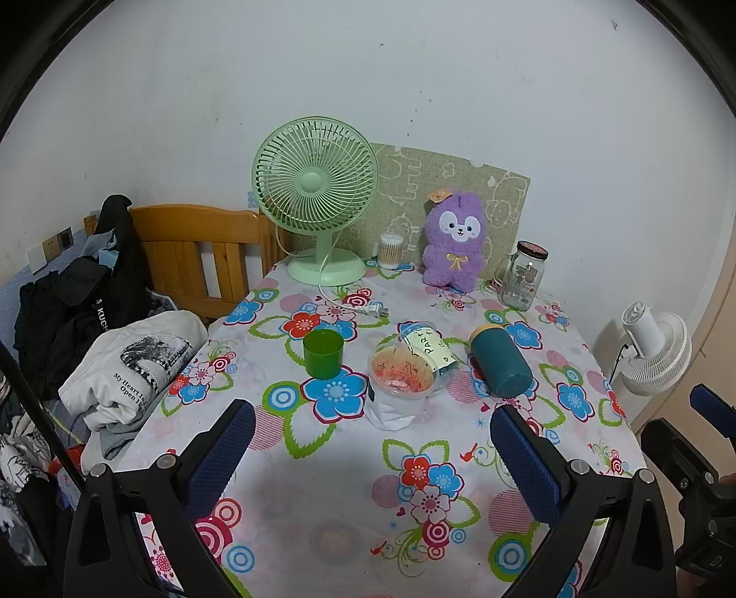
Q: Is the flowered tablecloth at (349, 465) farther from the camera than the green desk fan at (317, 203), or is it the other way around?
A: the green desk fan
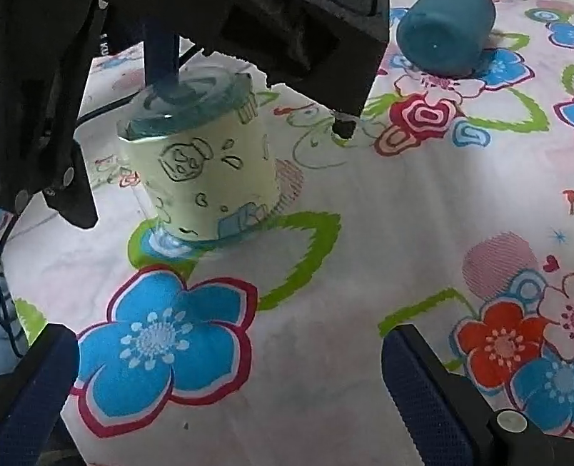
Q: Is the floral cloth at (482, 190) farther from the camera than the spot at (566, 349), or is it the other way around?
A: the floral cloth at (482, 190)
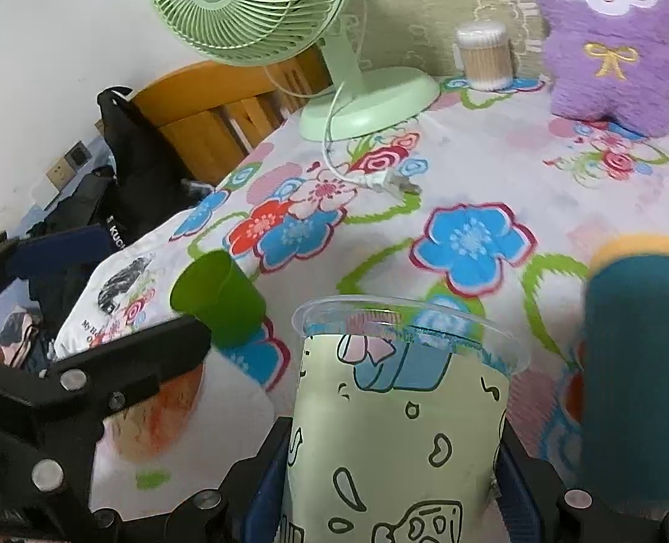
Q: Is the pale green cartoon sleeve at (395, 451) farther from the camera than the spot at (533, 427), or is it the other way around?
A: the spot at (533, 427)
